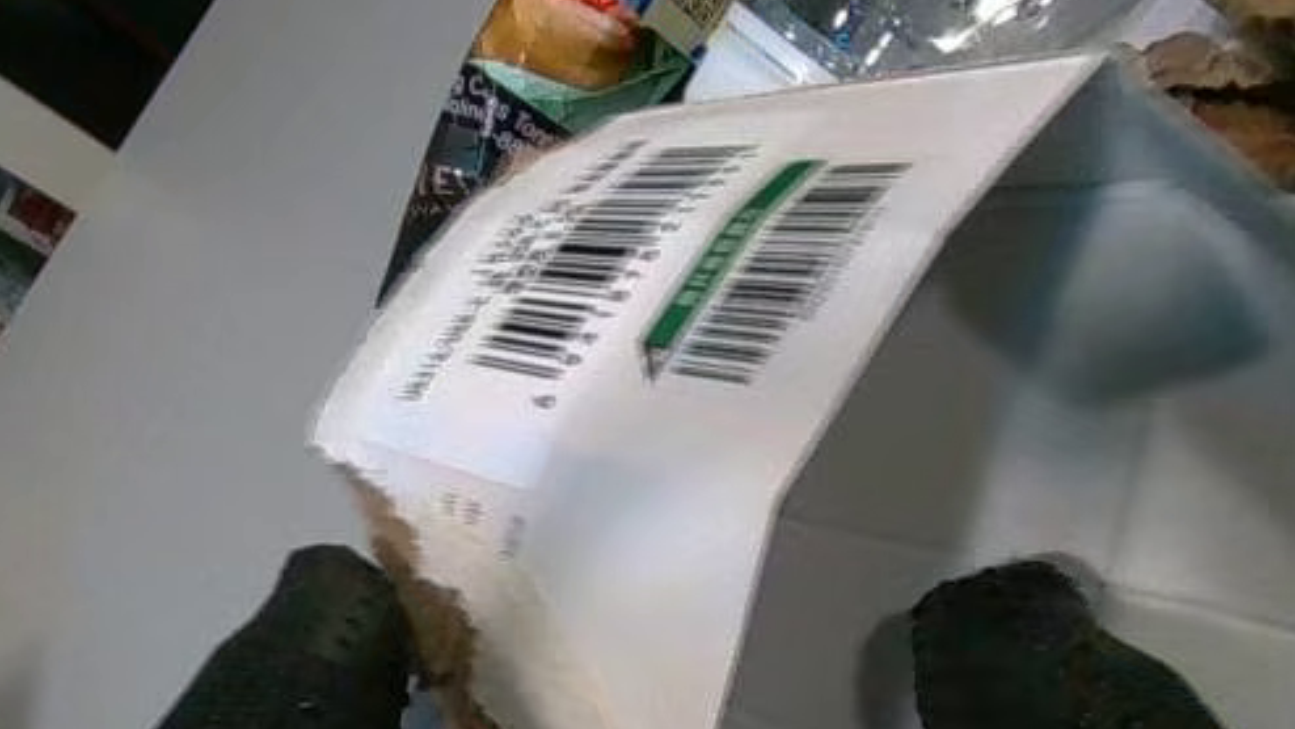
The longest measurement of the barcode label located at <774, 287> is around 23 millimetres.
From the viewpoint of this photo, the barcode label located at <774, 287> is 91 millimetres away.
